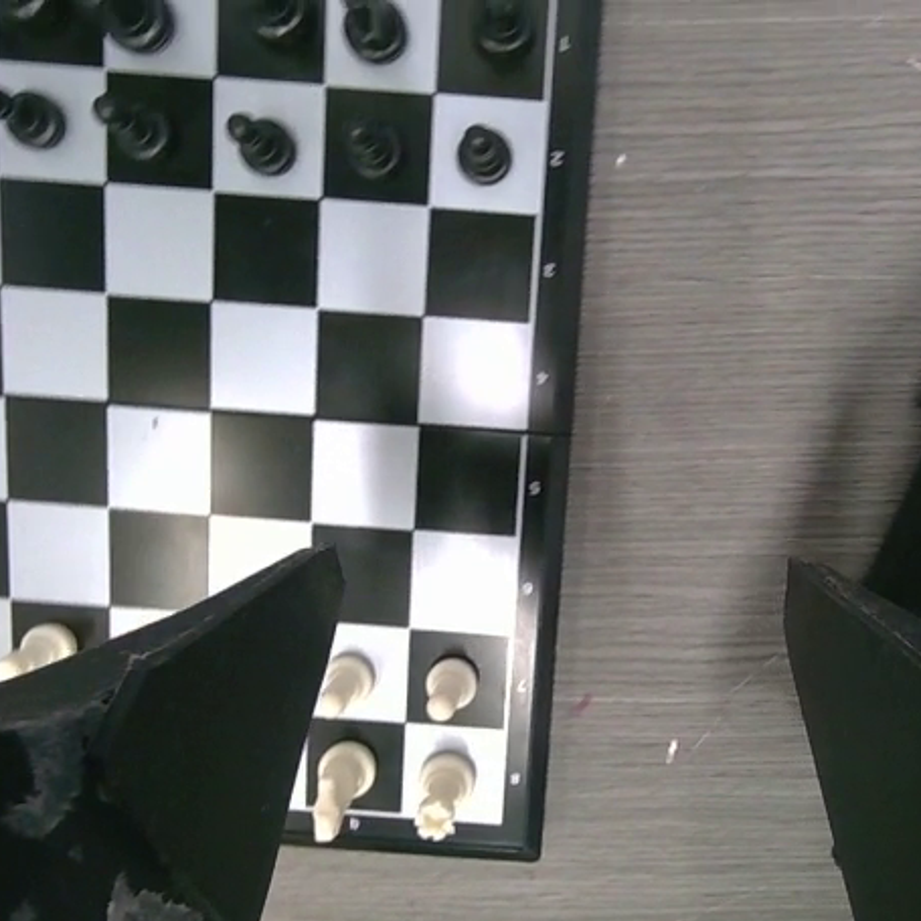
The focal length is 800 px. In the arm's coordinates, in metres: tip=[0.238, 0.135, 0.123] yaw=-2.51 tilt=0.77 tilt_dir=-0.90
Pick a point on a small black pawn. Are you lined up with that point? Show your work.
Small black pawn: pixel (266, 142)
Spot straight below the gripper: (577, 504)
Error right in the image: about -0.086 m
Error up in the image: about 0.105 m
Image right, in the arm's axes = (cos(yaw), sin(yaw)) = (cos(-2.51), sin(-2.51)) = (-0.807, -0.590)
Image up, in the arm's axes = (-sin(yaw), cos(yaw)) = (0.590, -0.807)
Move = error right * image right + error up * image up = -0.086 * (-0.807, -0.590) + 0.105 * (0.590, -0.807) = (0.131, -0.034) m
Goal = tip + move = (0.238, 0.135) + (0.131, -0.034) = (0.369, 0.101) m
Distance to move = sqrt(0.131^2 + (-0.034)^2) = 0.135 m
Lined up (within 0.02 m)? 0.135 >= 0.02, so no
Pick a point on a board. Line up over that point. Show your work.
Board: pixel (201, 365)
Spot straight below the gripper: (577, 504)
Error right in the image: about -0.112 m
Error up in the image: about 0.045 m
Image right, in the arm's axes = (cos(yaw), sin(yaw)) = (cos(-2.51), sin(-2.51)) = (-0.807, -0.590)
Image up, in the arm's axes = (-sin(yaw), cos(yaw)) = (0.590, -0.807)
Move = error right * image right + error up * image up = -0.112 * (-0.807, -0.590) + 0.045 * (0.590, -0.807) = (0.117, 0.030) m
Goal = tip + move = (0.238, 0.135) + (0.117, 0.030) = (0.355, 0.165) m
Distance to move = sqrt(0.117^2 + 0.030^2) = 0.121 m
Lined up before the move (within 0.02 m)? 0.121 >= 0.02, so no
